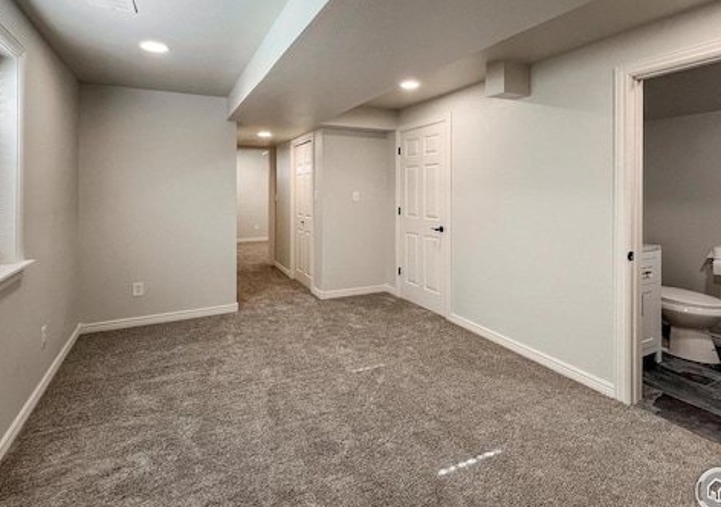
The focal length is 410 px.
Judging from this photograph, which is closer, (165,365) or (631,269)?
(631,269)

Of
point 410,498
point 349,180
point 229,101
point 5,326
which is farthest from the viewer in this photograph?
point 349,180

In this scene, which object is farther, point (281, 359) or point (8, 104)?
point (281, 359)

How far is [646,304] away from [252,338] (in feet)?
10.2

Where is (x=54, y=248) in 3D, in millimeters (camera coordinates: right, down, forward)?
(-2073, -55, 3018)

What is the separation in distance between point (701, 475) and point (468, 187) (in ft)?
8.15

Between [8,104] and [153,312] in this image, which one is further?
[153,312]

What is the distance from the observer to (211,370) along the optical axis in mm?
3033

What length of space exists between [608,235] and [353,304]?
2774mm

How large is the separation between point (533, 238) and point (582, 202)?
491 mm

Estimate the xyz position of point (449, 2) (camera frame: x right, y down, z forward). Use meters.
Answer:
(0.34, -0.96, 1.48)

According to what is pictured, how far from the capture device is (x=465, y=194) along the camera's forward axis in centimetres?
367

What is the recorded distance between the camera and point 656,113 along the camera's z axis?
3.39 m

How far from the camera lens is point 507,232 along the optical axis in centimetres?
320

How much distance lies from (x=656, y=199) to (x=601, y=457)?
2.84 meters

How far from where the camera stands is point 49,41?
8.78ft

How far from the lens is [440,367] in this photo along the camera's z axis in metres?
2.95

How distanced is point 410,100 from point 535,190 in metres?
1.81

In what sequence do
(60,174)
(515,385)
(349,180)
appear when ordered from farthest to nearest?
1. (349,180)
2. (60,174)
3. (515,385)

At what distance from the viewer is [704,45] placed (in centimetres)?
184

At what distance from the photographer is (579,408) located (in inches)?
91.9

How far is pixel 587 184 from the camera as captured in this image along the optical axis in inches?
97.8

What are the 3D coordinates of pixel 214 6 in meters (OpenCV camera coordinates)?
(-0.75, -1.29, 2.11)
